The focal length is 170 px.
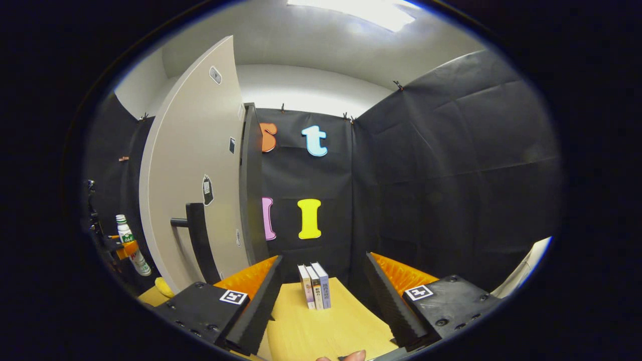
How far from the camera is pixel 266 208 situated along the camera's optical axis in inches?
22.80

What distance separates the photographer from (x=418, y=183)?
1.307 feet

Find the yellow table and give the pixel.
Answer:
(321,331)

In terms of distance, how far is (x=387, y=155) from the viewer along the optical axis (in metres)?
0.530

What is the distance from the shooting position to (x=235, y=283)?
77 mm

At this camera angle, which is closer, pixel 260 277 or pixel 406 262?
pixel 260 277

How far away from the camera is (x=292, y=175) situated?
0.638m

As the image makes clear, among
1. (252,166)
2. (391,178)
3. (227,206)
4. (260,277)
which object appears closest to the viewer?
(260,277)

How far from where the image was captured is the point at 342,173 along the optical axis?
737 mm

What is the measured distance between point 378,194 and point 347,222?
22.5 cm

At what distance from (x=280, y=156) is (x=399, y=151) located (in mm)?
450

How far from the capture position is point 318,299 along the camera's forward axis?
280 mm

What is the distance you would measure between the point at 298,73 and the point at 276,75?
166 millimetres

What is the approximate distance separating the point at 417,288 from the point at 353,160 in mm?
732

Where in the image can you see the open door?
[190, 165]

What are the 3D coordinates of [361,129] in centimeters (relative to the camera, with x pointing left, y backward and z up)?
(-18.8, -70.8, 29.6)

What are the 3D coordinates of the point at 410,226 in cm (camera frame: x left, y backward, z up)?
(-26.5, -41.5, -14.5)

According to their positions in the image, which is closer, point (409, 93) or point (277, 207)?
point (409, 93)

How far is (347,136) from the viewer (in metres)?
0.784
